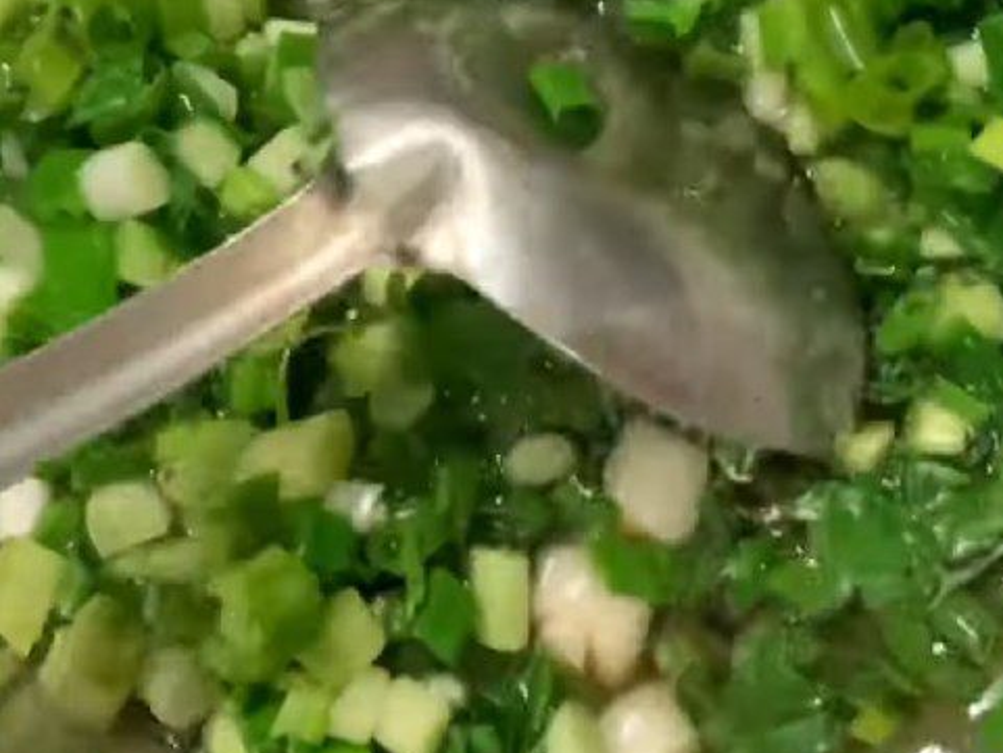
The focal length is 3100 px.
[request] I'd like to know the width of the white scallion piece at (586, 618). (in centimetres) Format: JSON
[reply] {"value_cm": 0.9}
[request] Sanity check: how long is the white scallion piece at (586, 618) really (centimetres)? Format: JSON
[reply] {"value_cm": 1.4}
